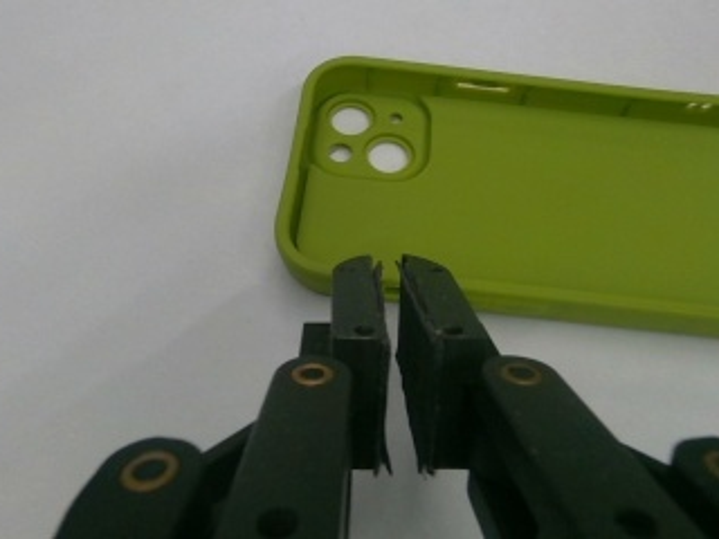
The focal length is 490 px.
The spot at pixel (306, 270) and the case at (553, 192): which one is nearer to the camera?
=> the spot at pixel (306, 270)
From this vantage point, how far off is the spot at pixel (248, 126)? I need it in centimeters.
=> 15.3 centimeters
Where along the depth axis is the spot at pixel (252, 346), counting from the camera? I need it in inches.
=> 4.8 inches
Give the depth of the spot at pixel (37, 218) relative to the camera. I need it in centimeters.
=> 13.4 centimeters
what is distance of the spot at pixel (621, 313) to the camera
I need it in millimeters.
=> 126 millimeters
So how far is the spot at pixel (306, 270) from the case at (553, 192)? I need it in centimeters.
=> 7.9 centimeters
